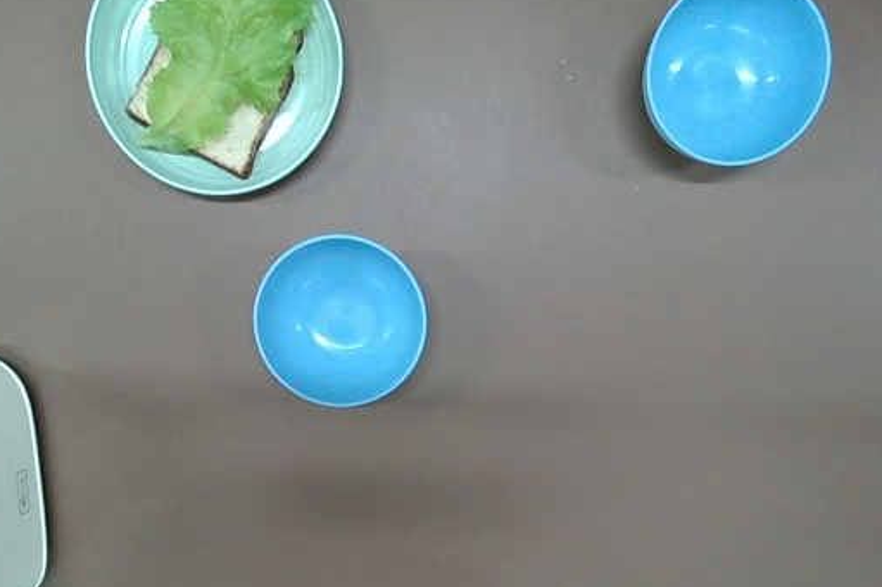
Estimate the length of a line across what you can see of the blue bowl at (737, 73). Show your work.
Actual size ≈ 13.4 cm
Opposite edges: (653, 39), (823, 95)
Apparent size = √((823 − 653)² + (95 − 39)²) = 179 px
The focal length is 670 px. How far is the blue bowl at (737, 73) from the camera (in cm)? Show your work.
Depth = focal length × actual size / apparent size = 670 × 13.4 / 179 = 50.2 cm
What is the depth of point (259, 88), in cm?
50.9
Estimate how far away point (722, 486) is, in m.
0.59
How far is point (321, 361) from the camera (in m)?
0.56
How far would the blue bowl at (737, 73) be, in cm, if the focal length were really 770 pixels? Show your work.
Depth = focal length × actual size / apparent size = 770 × 13.4 / 179 = 57.6 cm
